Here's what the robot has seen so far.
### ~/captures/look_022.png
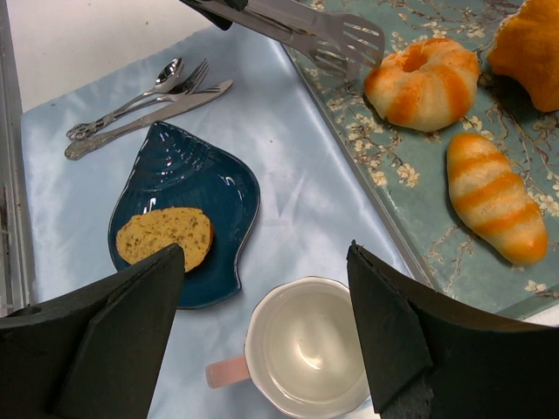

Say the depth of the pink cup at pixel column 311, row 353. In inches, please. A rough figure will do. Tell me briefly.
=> Close to 10 inches.
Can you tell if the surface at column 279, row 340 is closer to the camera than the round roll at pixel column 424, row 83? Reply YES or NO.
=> YES
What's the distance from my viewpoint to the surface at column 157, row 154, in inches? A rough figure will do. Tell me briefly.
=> About 15 inches from the camera.
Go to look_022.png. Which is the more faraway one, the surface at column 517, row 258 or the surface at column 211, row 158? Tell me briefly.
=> Farther: the surface at column 211, row 158
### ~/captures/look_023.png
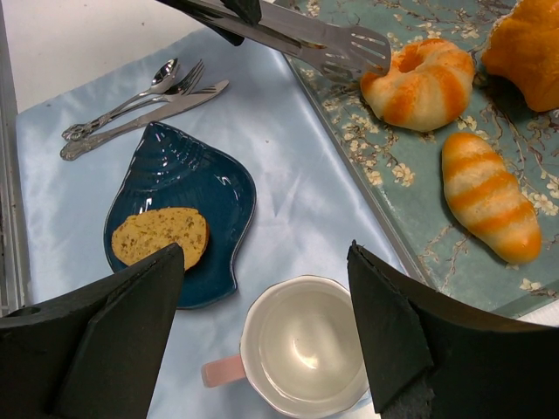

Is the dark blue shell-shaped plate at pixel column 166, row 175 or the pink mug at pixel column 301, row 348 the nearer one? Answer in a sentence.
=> That would be the pink mug.
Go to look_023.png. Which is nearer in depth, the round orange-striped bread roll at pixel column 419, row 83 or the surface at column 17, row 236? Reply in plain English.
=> Going with the round orange-striped bread roll at pixel column 419, row 83.
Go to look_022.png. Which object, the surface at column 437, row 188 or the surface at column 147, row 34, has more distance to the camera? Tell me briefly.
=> The surface at column 147, row 34.
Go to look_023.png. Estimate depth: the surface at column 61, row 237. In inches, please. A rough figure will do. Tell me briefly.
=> 15 inches or so.
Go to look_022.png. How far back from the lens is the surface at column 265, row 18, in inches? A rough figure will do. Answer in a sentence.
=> The camera is 12 inches from the surface at column 265, row 18.
